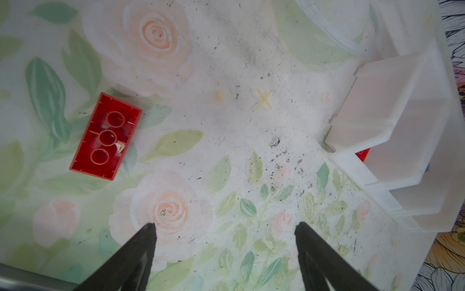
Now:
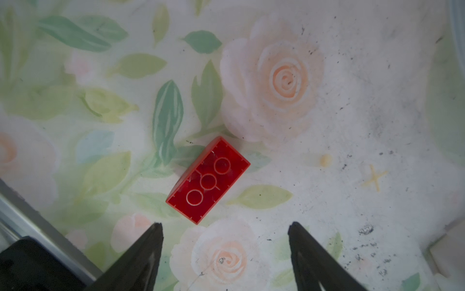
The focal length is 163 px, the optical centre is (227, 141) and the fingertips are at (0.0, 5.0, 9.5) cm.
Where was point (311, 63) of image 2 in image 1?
[173, 14]
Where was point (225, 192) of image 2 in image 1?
[128, 142]
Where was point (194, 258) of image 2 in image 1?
[135, 221]
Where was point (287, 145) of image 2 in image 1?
[181, 91]
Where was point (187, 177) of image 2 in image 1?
[83, 139]
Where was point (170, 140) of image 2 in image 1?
[61, 116]
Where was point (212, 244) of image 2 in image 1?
[147, 201]
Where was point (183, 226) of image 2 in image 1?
[111, 195]
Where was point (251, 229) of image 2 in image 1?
[179, 174]
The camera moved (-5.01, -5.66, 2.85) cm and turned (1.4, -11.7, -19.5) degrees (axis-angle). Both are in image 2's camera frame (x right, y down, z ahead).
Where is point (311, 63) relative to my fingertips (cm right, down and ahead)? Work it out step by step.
Match in image 1: (173, 14)
Lens distortion: small
Without the rotation = (173, 14) rotated by (-1.4, 11.7, 19.5) degrees = (250, 18)
Disparity in x = 250 − 311 = -61 px
Pixels from centre = 250 − 227 = 23 px
Depth = (focal length × move right − pixels from centre × move ahead) / disparity = (163 × (-5.01) − 23 × 2.85) / (-61) = (-816.63 − 65.55) / (-61) = -882.18 / (-61) = 14.5 cm
Right of the camera ≈ 7.5 cm
Down from the camera ≈ -6.4 cm
Offset = (right, down, depth) − fingertips = (7.5, -6.4, 14.5) − (0.0, 5.0, 9.5) = (7.5, -11.4, 5.0) cm
Would the fingertips close on that exact spot? no
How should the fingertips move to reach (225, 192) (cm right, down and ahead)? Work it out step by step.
Match in image 1: (128, 142)
Lens distortion: small
Without the rotation = (128, 142) rotated by (-1.4, 11.7, 19.5) degrees = (173, 121)
Disparity in y = 121 − 192 = -71 px
Pixels from centre = 121 − 141 = -20 px
Depth = (focal length × move down − pixels from centre × move ahead) / disparity = (163 × (-5.66) − (-20) × 2.85) / (-71) = (-922.58 − (-57)) / (-71) = -865.58 / (-71) = 12.2 cm
Right of the camera ≈ -0.1 cm
Down from the camera ≈ 3.6 cm
Offset = (right, down, depth) − fingertips = (-0.1, 3.6, 12.2) − (0.0, 5.0, 9.5) = (-0.1, -1.4, 2.7) cm
Would the fingertips close on that exact spot? no
